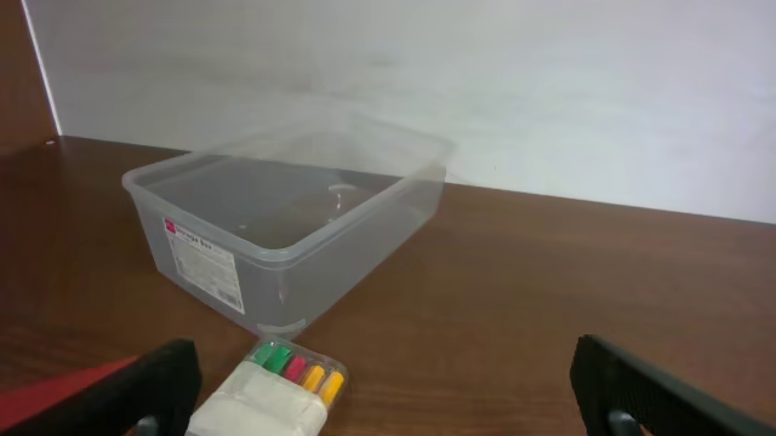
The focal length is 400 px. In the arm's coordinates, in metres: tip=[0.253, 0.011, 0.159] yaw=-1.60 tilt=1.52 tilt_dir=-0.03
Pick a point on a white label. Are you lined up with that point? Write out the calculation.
White label: at (203, 259)
Where the gripper would land if it went straight down: below the image
Error right in the image ≈ -0.127 m
Error up in the image ≈ 0.173 m
Image right, in the arm's axes = (cos(yaw), sin(yaw)) = (cos(-1.60), sin(-1.60)) = (-0.029, -1.000)
Image up, in the arm's axes = (-sin(yaw), cos(yaw)) = (1.000, -0.029)
Move = error right · image right + error up · image up = -0.127 · (-0.029, -1.000) + 0.173 · (1.000, -0.029) = (0.177, 0.122) m
Goal = tip + move = (0.253, 0.011) + (0.177, 0.122) = (0.430, 0.133) m
Distance to move = √(0.177² + 0.122²) = 0.215 m
Lined up (within 0.02 m)? 0.215 ≥ 0.02, so no
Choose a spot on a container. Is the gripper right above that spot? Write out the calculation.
Container: at (279, 211)
Where the gripper would land if it went straight down: below the image
Error right in the image ≈ -0.120 m
Error up in the image ≈ 0.368 m
Image right, in the arm's axes = (cos(yaw), sin(yaw)) = (cos(-1.60), sin(-1.60)) = (-0.029, -1.000)
Image up, in the arm's axes = (-sin(yaw), cos(yaw)) = (1.000, -0.029)
Move = error right · image right + error up · image up = -0.120 · (-0.029, -1.000) + 0.368 · (1.000, -0.029) = (0.371, 0.109) m
Goal = tip + move = (0.253, 0.011) + (0.371, 0.109) = (0.624, 0.120) m
Distance to move = √(0.371² + 0.109²) = 0.387 m
Lined up (within 0.02 m)? 0.387 ≥ 0.02, so no
